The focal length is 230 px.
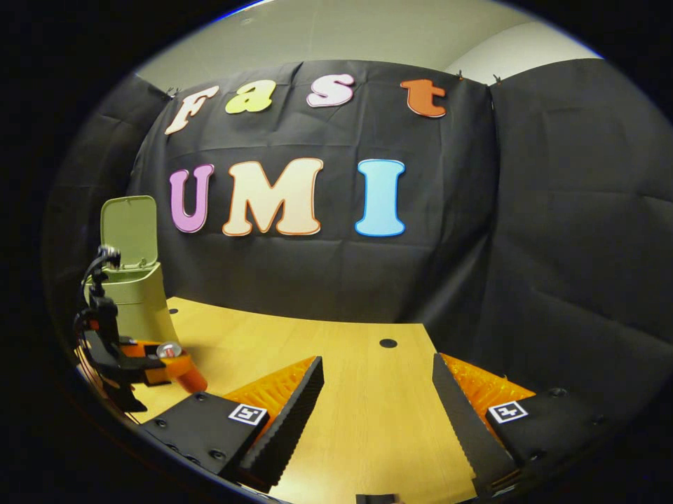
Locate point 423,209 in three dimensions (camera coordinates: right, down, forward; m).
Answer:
(0.327, -0.188, 0.802)

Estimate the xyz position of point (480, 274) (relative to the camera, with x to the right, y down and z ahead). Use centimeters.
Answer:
(61.5, 11.1, 81.9)

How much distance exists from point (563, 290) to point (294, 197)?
1.027 metres

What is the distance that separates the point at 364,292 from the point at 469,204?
1.972ft

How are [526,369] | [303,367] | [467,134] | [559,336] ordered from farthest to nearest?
[467,134] > [526,369] > [559,336] > [303,367]

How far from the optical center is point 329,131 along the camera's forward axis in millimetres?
811

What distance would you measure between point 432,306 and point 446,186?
572mm

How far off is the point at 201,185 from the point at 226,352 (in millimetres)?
773

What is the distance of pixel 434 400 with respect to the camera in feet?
1.295

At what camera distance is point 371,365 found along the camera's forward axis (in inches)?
22.84

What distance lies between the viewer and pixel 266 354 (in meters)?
0.615

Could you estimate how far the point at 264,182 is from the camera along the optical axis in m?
0.829

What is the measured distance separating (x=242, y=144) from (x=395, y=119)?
0.673 m

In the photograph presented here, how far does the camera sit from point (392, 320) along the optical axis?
2.872 ft

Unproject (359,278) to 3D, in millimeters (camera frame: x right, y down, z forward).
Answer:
(86, 118, 854)

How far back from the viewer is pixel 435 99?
77.8 cm

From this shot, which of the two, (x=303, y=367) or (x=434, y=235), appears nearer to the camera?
(x=303, y=367)

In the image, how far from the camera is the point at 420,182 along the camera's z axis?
803mm

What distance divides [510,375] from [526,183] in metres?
0.895

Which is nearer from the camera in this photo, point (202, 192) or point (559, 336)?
point (559, 336)

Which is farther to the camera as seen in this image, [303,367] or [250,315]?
[250,315]

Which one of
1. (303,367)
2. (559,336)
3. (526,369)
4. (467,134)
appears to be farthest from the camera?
(467,134)

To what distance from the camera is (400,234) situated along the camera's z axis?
2.685ft
